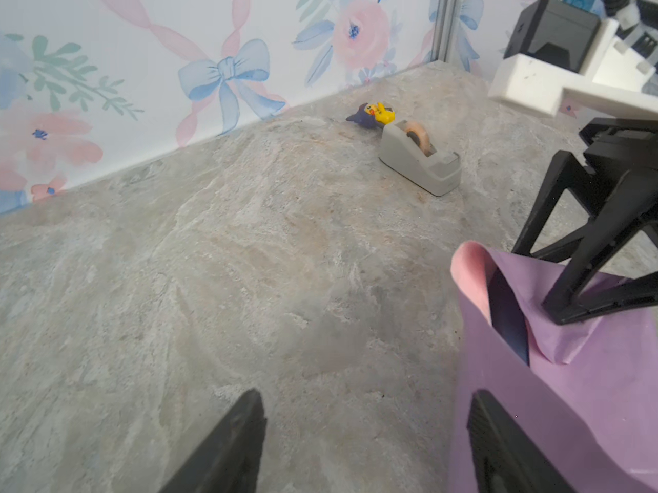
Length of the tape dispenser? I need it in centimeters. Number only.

12.5

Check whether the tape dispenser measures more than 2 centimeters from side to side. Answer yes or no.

yes

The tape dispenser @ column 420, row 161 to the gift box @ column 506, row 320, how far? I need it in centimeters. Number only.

29.8

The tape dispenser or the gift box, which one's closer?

gift box

